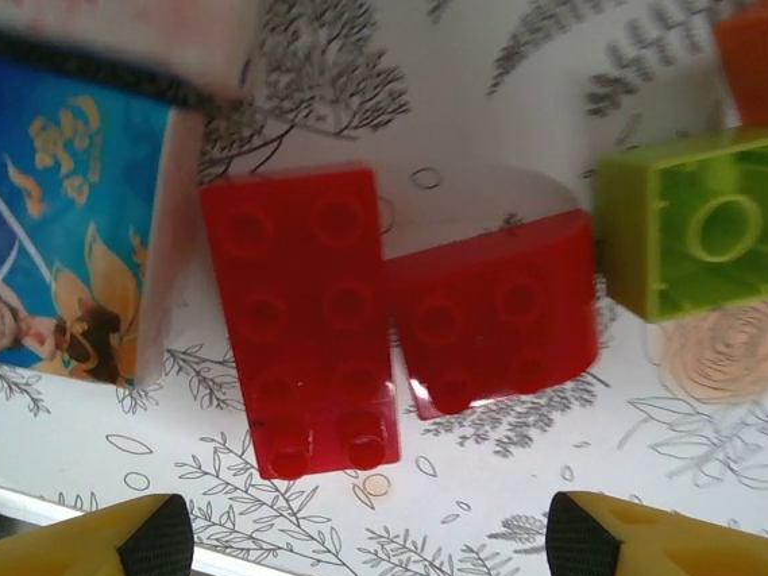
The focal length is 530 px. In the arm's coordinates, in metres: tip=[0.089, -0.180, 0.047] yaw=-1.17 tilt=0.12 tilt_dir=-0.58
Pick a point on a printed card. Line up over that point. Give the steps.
Printed card: pixel (37, 229)
Going straight down, the gripper lands at: (358, 453)
Error right in the image ≈ -0.051 m
Error up in the image ≈ 0.051 m
Image right, in the arm's axes = (cos(yaw), sin(yaw)) = (cos(-1.17), sin(-1.17)) = (0.390, -0.921)
Image up, in the arm's axes = (-sin(yaw), cos(yaw)) = (0.921, 0.390)
Move = error right × image right + error up × image up = -0.051 × (0.390, -0.921) + 0.051 × (0.921, 0.390) = (0.027, 0.067) m
New position = tip + move = (0.089, -0.180) + (0.027, 0.067) = (0.116, -0.113) m
Distance to move = √(0.027² + 0.067²) = 0.072 m
Already lined up (within 0.02 m)? 0.072 ≥ 0.02, so no
